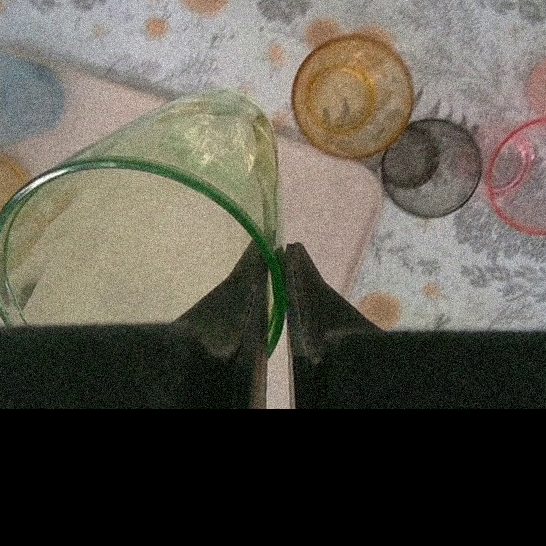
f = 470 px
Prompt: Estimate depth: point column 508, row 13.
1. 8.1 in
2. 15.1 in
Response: 2

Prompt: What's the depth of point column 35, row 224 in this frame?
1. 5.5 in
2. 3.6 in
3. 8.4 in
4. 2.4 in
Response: 1

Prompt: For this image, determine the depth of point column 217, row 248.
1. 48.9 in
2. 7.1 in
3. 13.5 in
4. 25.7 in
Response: 2

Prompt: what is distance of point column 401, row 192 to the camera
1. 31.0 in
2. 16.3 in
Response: 2

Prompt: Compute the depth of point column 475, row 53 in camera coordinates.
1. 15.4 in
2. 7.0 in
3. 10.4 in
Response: 1

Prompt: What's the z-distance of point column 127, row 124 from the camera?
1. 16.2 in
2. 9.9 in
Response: 1

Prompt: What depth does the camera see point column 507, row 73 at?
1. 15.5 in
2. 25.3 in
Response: 1

